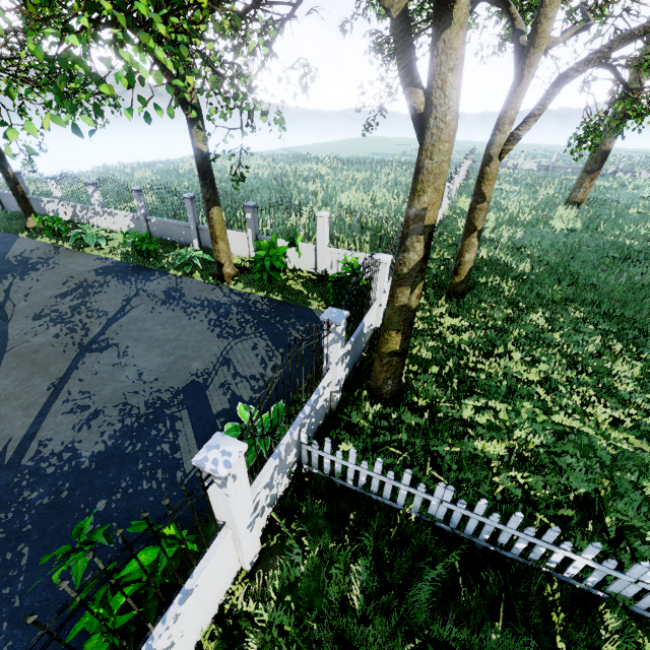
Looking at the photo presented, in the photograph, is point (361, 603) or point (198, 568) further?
point (361, 603)

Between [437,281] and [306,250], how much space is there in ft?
17.5

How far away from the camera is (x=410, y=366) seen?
8125mm

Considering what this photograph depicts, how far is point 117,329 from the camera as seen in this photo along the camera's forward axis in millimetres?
10055

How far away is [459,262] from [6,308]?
596 inches

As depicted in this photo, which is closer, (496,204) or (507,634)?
(507,634)

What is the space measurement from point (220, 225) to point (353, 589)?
1140 cm

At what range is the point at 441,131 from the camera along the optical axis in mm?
4859

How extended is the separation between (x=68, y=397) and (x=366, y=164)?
34962 millimetres

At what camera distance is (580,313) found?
1074cm

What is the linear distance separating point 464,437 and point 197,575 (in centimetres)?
526

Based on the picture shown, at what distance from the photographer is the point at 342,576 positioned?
181 inches

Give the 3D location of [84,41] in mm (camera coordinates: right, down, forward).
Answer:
(-2480, -2931, 3355)

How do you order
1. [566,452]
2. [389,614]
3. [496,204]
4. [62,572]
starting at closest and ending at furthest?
[389,614]
[62,572]
[566,452]
[496,204]

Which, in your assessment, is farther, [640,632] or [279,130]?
[279,130]

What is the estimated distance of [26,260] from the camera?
14.4 meters

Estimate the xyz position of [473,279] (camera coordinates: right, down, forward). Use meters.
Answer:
(5.65, -1.72, 12.35)

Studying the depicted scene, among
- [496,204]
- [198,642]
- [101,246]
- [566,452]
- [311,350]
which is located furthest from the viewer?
[496,204]

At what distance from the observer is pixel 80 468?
20.2 ft

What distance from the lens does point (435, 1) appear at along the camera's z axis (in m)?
4.45

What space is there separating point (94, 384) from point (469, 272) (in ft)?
36.4

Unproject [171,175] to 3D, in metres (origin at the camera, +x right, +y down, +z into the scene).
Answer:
(-14.19, -13.81, 29.97)

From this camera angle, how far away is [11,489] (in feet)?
19.0
